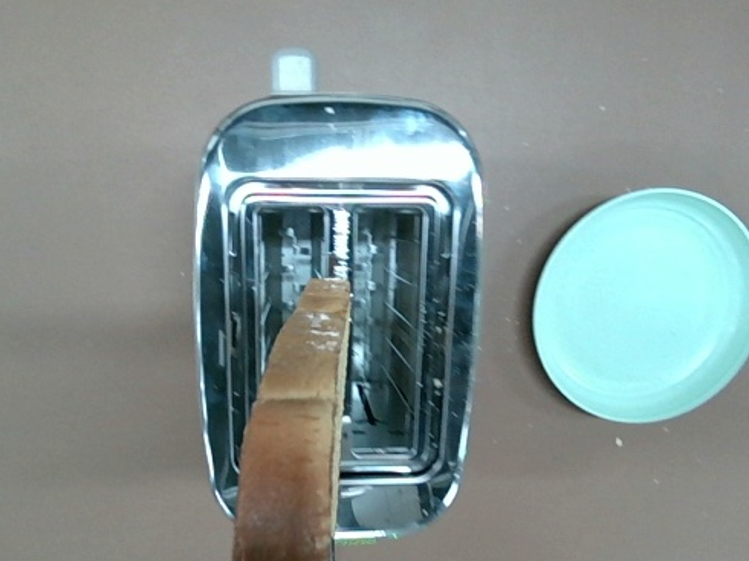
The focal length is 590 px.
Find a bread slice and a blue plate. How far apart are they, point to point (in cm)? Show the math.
Bread slice: pixel (289, 447), depth ≈ 11.9 cm
Blue plate: pixel (650, 301), depth ≈ 50.7 cm
Gap across the image ≈ 29.2 cm
Depth gap = 50.7 − 11.9 = 38.8 cm
Total distance = √(gap across the image² + depth gap²) = √(29.2² + 38.8²) = 48.6 cm
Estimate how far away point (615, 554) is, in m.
0.569
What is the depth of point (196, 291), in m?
0.313
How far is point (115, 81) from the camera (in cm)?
45.1
